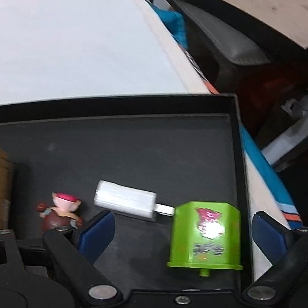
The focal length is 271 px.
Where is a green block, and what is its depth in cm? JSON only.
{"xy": [204, 239], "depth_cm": 18.1}
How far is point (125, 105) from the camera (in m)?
0.255
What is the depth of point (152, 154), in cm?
25.5
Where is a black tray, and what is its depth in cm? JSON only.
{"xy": [139, 142], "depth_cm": 26.0}
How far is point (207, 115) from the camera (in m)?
0.271
